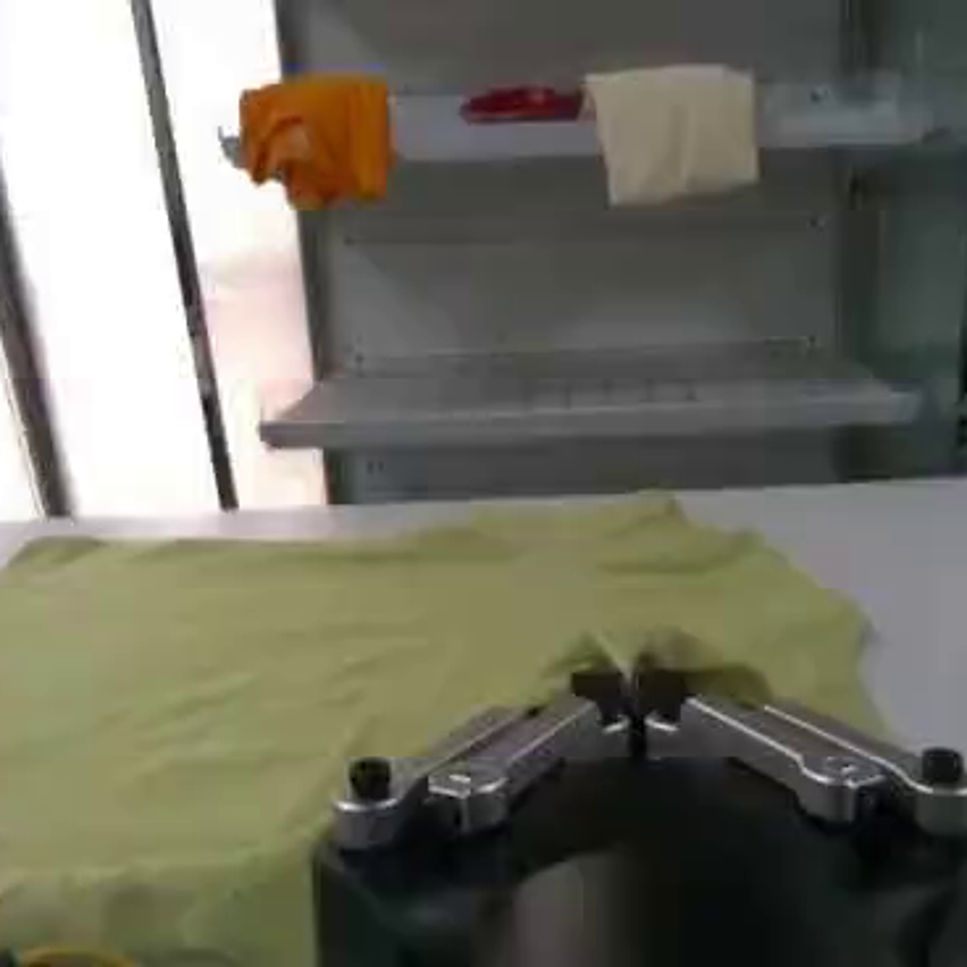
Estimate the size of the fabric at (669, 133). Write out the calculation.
Physical span ≈ 19.0 cm
Endpoints: (603, 141), (755, 125)
Span in pixels = √((755 − 603)² + (141 − 125)²) = 153 px
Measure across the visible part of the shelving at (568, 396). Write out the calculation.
Physical span ≈ 86.1 cm
Endpoints: (294, 407), (890, 384)
Span in pixels = √((890 − 294)² + (407 − 384)²) = 596 px
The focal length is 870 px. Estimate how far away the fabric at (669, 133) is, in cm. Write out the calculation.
Distance = focal length × physical span / span in pixels = 870 × 19.0 / 153 = 108.0 cm
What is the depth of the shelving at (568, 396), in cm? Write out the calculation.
Distance = focal length × physical span / span in pixels = 870 × 86.1 / 596 = 125.7 cm
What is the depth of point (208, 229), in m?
1.672
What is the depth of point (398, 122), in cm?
111.2
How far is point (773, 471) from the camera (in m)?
1.571
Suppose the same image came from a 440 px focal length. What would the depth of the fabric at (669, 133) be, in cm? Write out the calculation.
Distance = focal length × physical span / span in pixels = 440 × 19.0 / 153 = 54.6 cm
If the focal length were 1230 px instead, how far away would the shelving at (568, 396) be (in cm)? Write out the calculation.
Distance = focal length × physical span / span in pixels = 1230 × 86.1 / 596 = 177.7 cm
